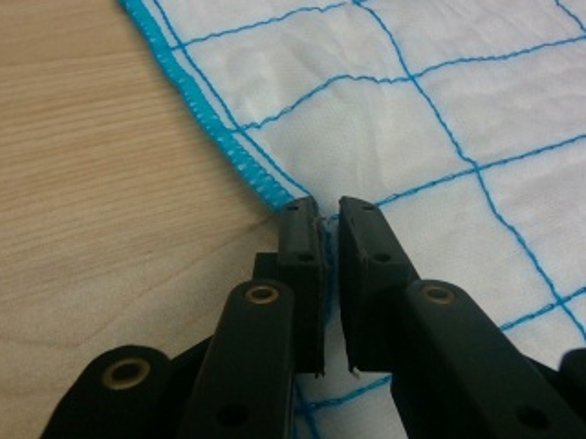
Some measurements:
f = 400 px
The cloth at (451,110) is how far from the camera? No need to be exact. 0.15 metres.
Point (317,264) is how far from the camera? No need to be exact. 0.08 metres.
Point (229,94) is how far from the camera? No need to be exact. 0.14 metres.
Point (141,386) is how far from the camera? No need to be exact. 0.05 metres.
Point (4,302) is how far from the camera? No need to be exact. 0.10 metres.
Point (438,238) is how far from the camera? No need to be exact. 0.12 metres.
